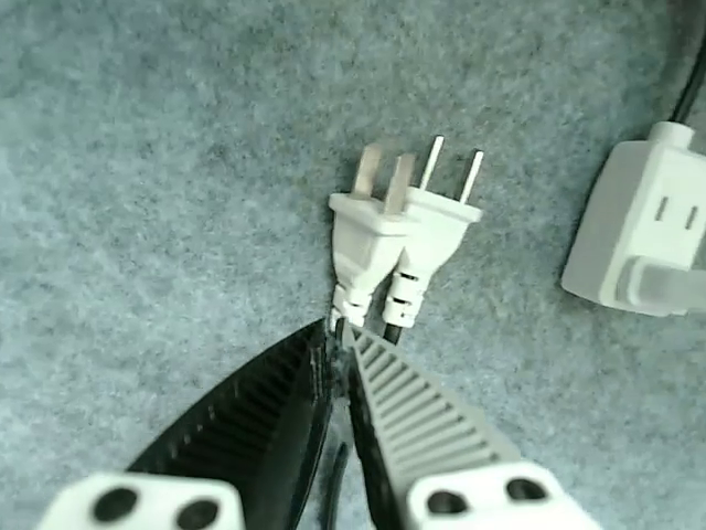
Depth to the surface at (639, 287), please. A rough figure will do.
0.14 meters.
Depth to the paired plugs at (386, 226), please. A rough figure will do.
0.13 meters.
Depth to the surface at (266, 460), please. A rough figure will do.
0.08 meters.
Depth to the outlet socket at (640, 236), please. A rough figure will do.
0.14 meters.
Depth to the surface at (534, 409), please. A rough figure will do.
0.17 meters.
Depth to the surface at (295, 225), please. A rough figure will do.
0.14 meters.
